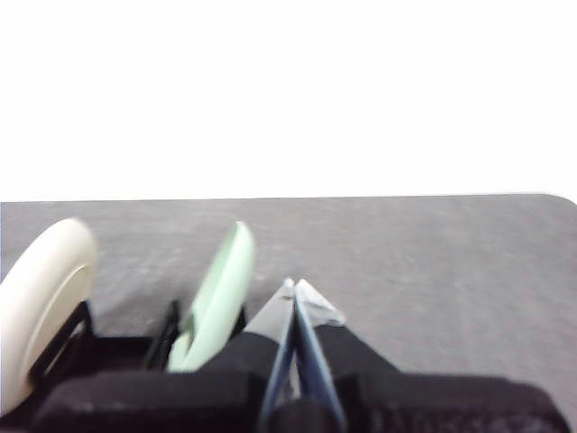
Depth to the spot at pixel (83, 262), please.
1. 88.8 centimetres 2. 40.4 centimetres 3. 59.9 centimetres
2
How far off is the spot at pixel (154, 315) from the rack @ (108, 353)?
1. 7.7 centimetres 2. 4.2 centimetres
1
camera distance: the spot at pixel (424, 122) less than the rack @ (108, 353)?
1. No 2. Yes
1
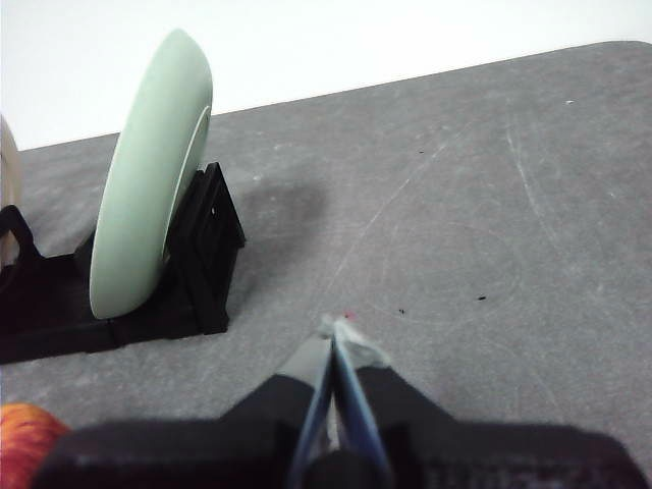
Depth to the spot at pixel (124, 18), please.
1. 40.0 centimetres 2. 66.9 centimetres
2
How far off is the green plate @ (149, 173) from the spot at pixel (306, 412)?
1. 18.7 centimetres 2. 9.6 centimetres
1
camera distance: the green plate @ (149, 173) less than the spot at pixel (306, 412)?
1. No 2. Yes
1
